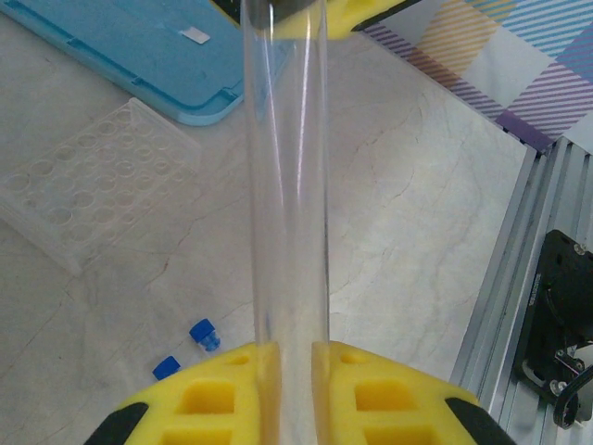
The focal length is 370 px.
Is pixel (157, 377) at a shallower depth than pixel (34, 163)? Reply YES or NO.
YES
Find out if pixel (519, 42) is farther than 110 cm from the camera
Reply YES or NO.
NO
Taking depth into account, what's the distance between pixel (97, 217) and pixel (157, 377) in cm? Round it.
Roughly 13 cm
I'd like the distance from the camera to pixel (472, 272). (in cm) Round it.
Roughly 36 cm
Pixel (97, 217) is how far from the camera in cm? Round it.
Roughly 28 cm
